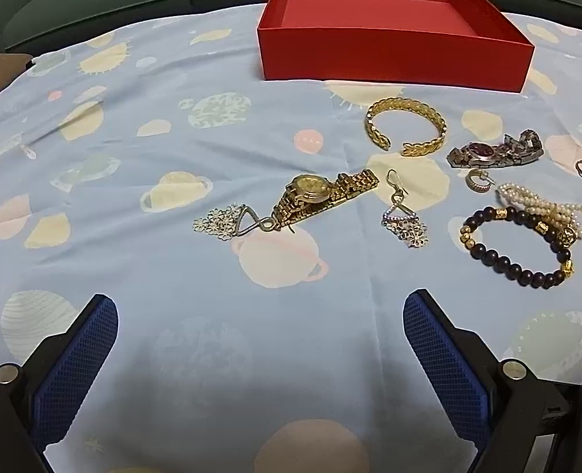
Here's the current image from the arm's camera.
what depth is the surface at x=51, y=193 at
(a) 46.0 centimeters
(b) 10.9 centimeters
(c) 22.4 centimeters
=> c
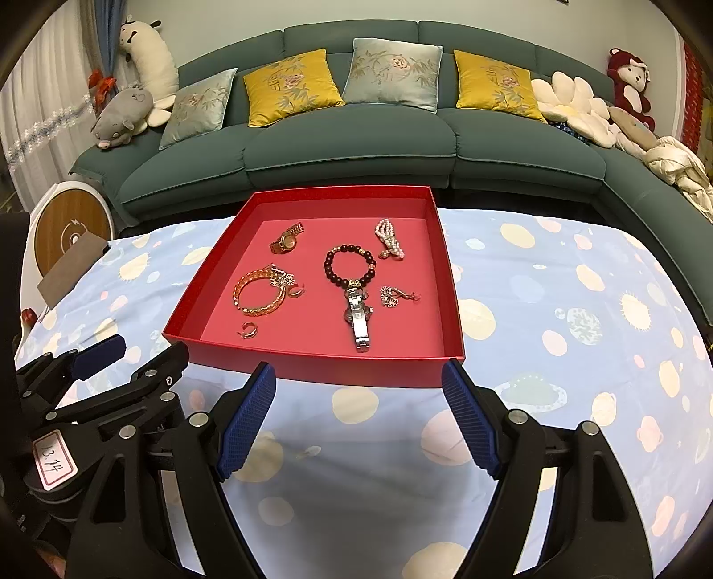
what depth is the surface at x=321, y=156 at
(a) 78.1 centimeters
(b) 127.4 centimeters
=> a
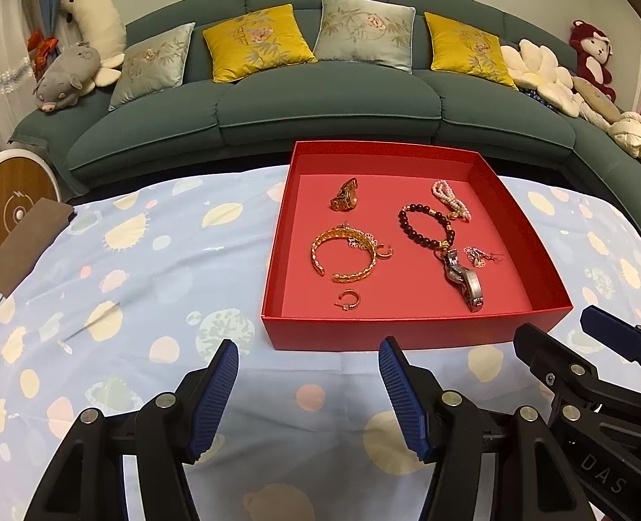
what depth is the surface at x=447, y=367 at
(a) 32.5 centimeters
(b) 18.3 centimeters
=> b
